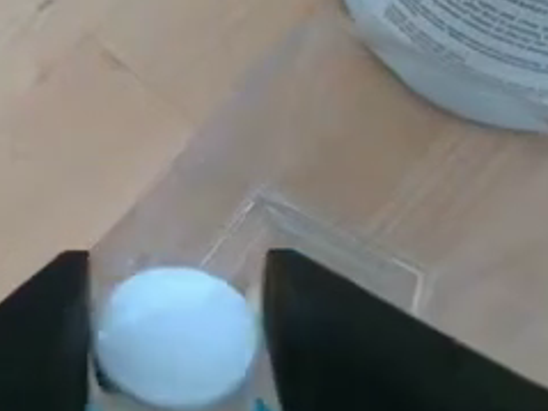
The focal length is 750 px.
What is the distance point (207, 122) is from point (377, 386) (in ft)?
0.466

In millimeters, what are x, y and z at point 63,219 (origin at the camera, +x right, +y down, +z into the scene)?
(-56, 4, 192)

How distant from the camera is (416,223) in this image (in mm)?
208

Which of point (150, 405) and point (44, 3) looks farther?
point (44, 3)

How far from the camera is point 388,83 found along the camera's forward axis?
0.730 feet

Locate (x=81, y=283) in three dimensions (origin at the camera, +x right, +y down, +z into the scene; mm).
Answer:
(-24, 10, 91)

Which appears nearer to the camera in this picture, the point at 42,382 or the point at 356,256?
the point at 42,382

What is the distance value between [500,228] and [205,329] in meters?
0.130

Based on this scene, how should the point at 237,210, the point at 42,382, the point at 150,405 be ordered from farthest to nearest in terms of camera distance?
the point at 237,210 > the point at 150,405 > the point at 42,382

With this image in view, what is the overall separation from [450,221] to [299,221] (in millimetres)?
39

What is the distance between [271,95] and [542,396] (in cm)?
15.2

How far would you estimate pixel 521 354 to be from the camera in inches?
7.84

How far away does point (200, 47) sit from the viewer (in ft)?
0.714

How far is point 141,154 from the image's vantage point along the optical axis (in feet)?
0.664

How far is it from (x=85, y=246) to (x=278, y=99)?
6.9cm

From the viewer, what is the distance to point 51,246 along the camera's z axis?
189 mm

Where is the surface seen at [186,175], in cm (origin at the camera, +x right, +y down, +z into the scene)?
(-2.4, -0.8, 20.2)

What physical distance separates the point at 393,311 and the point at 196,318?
0.026m

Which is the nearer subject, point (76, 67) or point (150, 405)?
point (150, 405)

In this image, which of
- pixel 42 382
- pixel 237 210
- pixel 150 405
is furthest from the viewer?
pixel 237 210

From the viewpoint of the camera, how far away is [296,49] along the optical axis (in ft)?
0.728

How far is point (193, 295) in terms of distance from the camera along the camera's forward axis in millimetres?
102

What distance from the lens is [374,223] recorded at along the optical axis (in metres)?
0.206
